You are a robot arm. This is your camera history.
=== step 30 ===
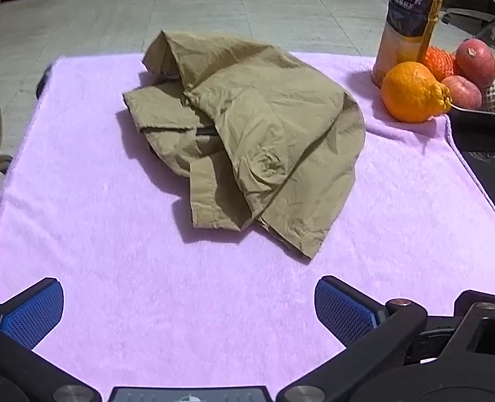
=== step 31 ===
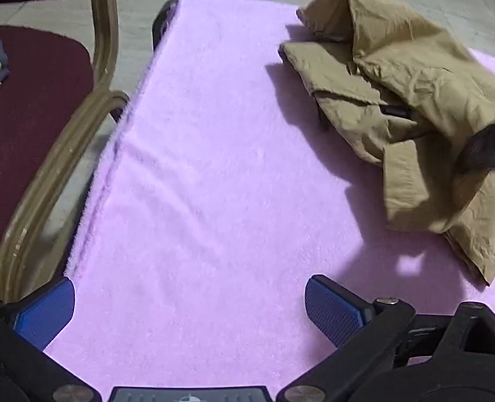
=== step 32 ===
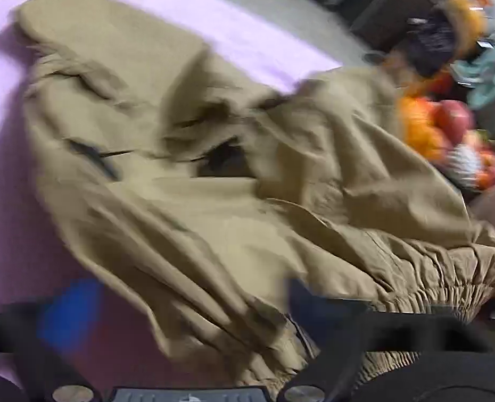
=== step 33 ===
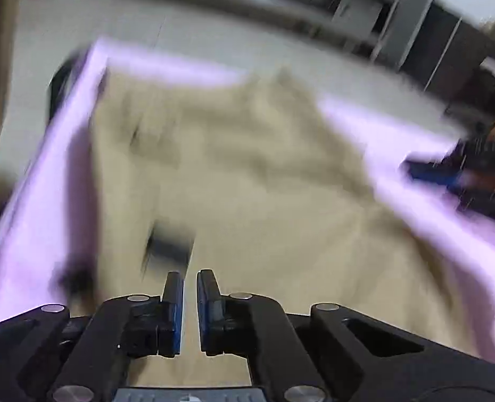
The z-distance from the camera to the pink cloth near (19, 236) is 225 mm.
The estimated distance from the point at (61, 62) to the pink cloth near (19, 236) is 1158 mm.
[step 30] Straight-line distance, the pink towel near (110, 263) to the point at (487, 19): 2433 mm.
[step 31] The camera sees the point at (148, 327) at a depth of 273 mm.
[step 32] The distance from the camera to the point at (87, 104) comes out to 265 mm.
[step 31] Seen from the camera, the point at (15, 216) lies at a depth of 287 mm.
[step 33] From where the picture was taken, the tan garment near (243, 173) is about 329 mm away.
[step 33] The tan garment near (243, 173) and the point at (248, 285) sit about 113 mm from each other.
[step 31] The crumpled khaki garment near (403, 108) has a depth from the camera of 362 mm.
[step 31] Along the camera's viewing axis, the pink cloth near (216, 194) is 350 mm out.
